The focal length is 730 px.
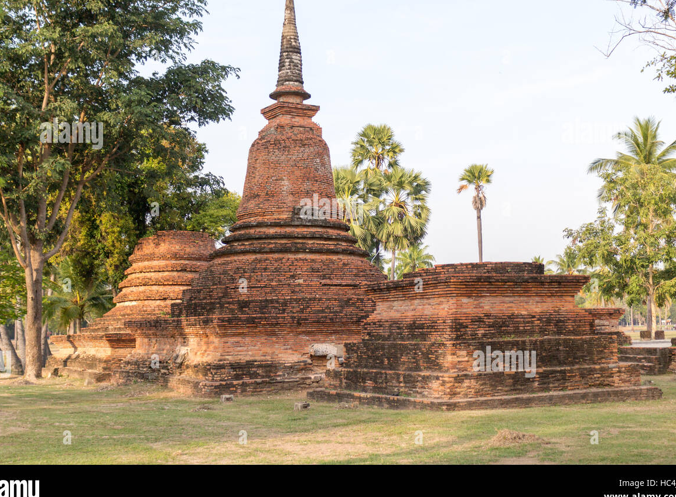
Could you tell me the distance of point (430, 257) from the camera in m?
68.2

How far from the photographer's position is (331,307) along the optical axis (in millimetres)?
17289

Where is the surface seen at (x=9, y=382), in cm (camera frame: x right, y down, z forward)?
(-1062, 434, 2368)

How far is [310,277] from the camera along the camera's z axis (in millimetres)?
17539

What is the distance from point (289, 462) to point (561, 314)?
7.42m

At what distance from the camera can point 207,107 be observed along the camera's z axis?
23147 mm

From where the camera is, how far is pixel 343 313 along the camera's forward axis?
17340mm

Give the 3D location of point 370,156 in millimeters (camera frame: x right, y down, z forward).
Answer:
(1785, -5051, 40193)

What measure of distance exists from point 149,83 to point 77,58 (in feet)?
7.79

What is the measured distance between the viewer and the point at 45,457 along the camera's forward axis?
866cm

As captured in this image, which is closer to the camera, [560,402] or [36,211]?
[560,402]

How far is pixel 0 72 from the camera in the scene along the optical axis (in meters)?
21.6

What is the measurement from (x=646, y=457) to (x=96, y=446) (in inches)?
259

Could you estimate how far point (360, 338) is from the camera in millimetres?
17478

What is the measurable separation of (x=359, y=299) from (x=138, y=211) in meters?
12.8

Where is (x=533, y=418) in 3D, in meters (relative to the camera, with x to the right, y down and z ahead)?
(2.86, 2.49, 10.82)

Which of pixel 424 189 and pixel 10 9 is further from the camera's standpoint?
pixel 424 189

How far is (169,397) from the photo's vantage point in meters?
16.6

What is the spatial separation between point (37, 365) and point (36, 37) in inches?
406
